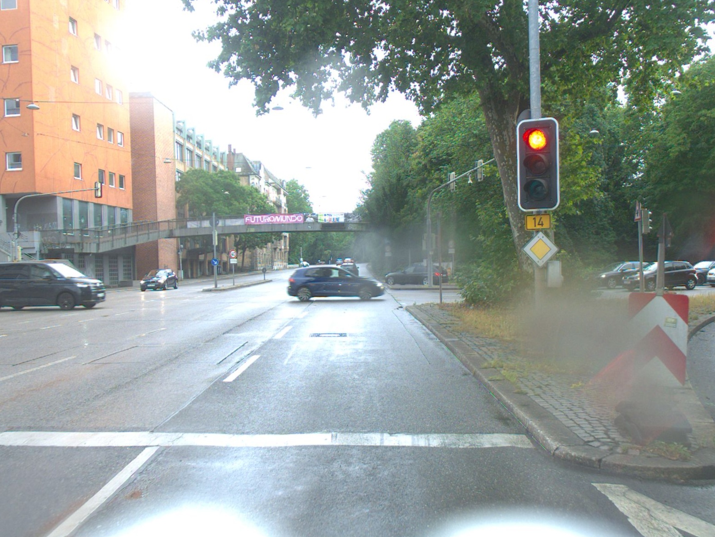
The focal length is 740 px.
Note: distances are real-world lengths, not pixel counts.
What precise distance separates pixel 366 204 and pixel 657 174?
2513cm

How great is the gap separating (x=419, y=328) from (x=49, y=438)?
11.9m

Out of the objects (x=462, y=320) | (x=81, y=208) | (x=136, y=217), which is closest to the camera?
(x=462, y=320)

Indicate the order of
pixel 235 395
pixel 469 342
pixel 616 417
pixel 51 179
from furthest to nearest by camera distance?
1. pixel 51 179
2. pixel 469 342
3. pixel 235 395
4. pixel 616 417

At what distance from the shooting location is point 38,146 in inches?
2256

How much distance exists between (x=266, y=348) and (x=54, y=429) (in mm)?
7162

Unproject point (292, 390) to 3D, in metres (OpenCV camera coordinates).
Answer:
(-0.80, 1.42, 9.03)

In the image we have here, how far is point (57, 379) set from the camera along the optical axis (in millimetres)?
10122

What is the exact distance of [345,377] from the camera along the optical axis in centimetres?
996

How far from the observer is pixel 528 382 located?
8.92 meters

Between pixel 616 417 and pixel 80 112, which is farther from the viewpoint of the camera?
pixel 80 112

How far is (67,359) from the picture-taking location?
40.4ft

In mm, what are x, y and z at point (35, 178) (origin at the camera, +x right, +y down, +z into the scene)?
(-24763, -6596, 56850)

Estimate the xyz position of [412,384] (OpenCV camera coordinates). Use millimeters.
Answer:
(699, 1416, 9485)

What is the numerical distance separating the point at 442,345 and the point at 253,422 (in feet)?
22.7

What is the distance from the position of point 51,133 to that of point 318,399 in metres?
57.5

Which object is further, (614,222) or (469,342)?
(614,222)

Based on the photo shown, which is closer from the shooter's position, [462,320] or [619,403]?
[619,403]

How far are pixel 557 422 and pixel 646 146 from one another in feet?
196

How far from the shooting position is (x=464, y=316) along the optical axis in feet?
61.4

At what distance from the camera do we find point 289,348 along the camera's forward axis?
44.8 feet

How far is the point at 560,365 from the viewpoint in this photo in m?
9.93

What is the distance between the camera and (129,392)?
8.98 metres
